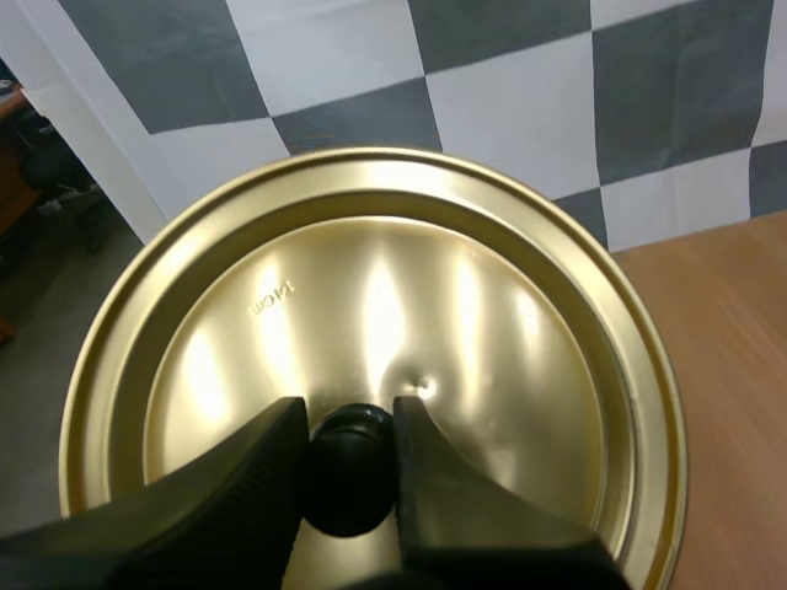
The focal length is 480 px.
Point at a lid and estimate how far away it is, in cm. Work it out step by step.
Location: (373, 275)
Endpoints: (98, 313), (675, 388)
Apparent size = √((675 - 98)² + (388 - 313)²) = 582 px
Actual size ≈ 17.3 cm
Distance from the camera = focal length × actual size / apparent size = 480 × 17.3 / 582 = 14.3 cm
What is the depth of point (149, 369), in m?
0.151
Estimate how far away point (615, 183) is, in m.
0.514
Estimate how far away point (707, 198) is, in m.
0.519
